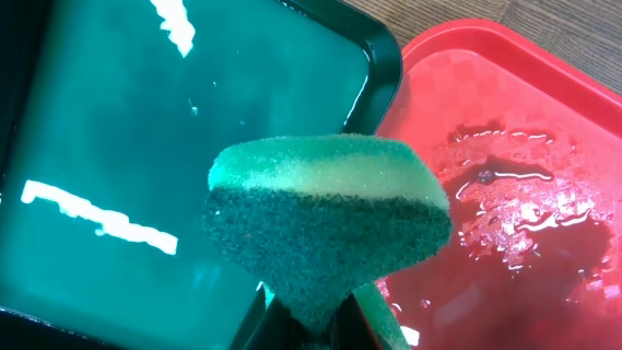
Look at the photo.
Prompt: the point at (x=251, y=231) further from lens than the point at (x=511, y=56)
(yes/no)
Response: No

Prompt: I wonder if the point at (x=398, y=66) is further away from the camera than the point at (x=263, y=73). (yes/no)
Response: No

Prompt: how far away is the point at (x=350, y=324) from the camera in this shot
[centimetres]
Response: Approximately 7.1 centimetres.

